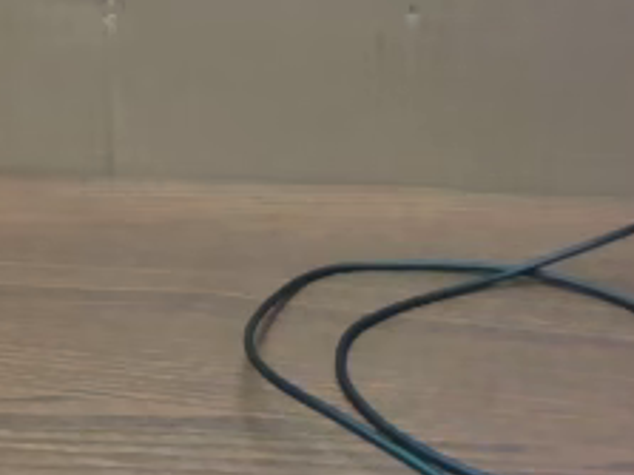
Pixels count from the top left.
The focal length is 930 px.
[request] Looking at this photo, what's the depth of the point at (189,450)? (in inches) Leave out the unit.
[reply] 15
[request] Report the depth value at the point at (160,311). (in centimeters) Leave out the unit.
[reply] 49
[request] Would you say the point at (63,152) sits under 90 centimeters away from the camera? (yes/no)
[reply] Yes
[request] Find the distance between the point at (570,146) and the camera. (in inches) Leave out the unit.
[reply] 25
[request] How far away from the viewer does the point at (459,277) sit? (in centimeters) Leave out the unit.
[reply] 53
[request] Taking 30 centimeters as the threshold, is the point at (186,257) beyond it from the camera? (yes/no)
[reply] Yes
